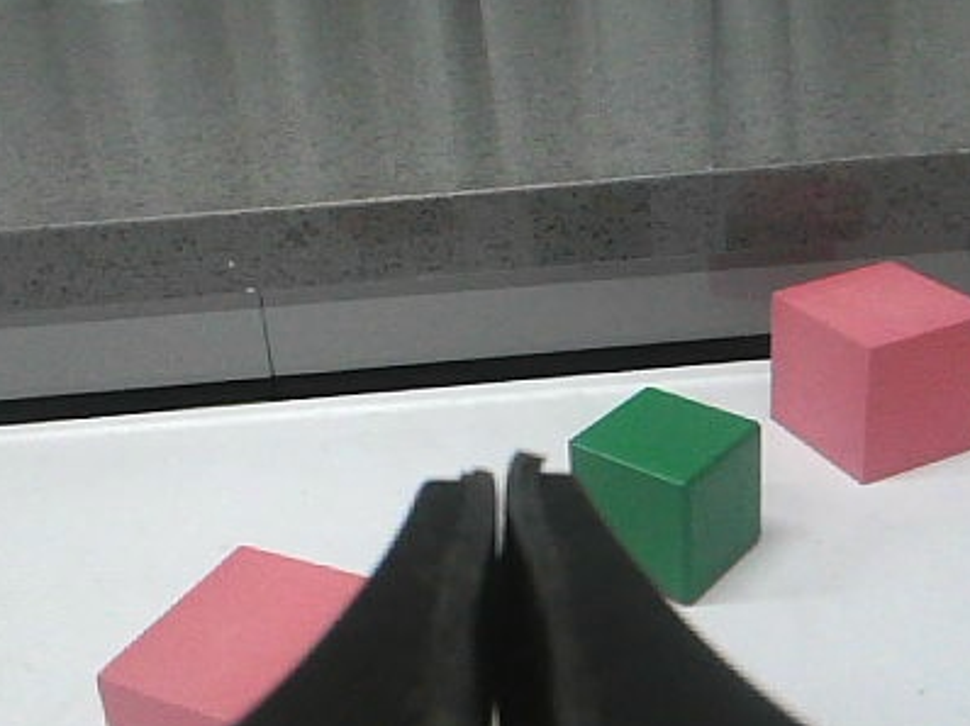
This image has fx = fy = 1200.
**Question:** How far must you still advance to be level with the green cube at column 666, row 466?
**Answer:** I'd say 24.9 centimeters.

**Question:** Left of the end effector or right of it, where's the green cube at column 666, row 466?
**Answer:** Hmm, right.

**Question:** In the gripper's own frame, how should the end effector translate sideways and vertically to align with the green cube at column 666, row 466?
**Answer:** Move the gripper 6.0 centimeters to the right and 12.2 centimeters down.

